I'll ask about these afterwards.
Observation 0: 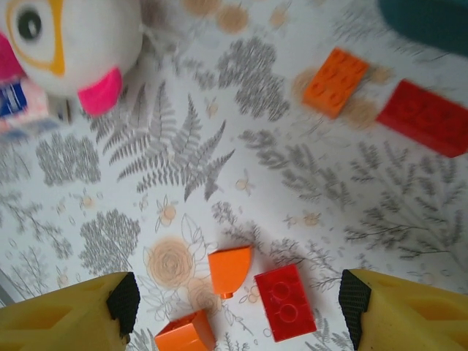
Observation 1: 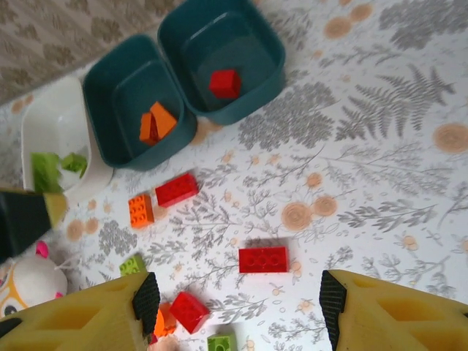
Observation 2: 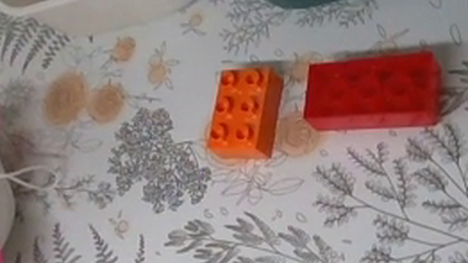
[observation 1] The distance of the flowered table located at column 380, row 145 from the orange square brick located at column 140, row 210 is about 36.7 cm.
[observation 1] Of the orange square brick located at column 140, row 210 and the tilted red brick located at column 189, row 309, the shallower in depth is the tilted red brick.
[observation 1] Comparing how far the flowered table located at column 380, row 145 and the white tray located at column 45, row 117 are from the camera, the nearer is the flowered table.
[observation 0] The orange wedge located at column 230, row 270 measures 2.8 cm across.
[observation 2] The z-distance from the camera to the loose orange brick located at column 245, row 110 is 38.7 cm.
